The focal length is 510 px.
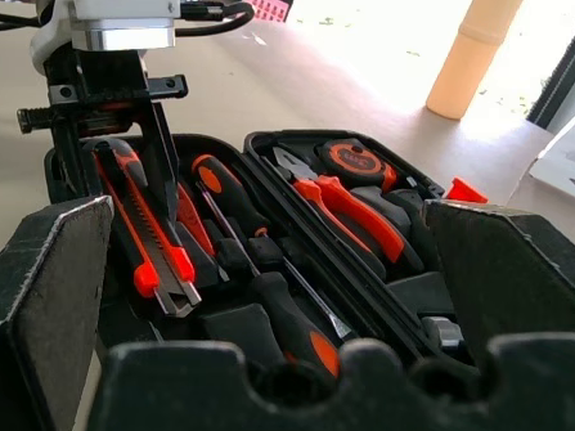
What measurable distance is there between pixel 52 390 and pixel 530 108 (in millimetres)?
1232

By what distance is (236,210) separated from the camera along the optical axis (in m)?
0.33

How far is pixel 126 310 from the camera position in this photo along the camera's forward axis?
24.5cm

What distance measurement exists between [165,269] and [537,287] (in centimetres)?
20.9

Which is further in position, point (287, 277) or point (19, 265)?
point (287, 277)

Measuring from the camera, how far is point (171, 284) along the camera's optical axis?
9.87 inches

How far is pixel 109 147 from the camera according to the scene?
313 millimetres

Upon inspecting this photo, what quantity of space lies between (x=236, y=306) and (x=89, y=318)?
184 millimetres

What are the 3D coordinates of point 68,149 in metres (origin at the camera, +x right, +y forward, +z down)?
(-0.119, 0.265, -0.036)

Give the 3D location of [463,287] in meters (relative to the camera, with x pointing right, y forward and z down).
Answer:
(0.030, 0.092, 0.012)

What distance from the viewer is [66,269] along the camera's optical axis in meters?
0.07

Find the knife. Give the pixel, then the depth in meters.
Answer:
(142, 238), 0.267 meters

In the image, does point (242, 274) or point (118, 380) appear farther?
point (242, 274)

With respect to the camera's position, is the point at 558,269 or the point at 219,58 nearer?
the point at 558,269

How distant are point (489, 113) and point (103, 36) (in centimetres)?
67.7

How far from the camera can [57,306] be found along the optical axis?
0.07 meters

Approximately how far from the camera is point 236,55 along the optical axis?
2.274 ft

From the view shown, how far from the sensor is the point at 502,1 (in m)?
0.60
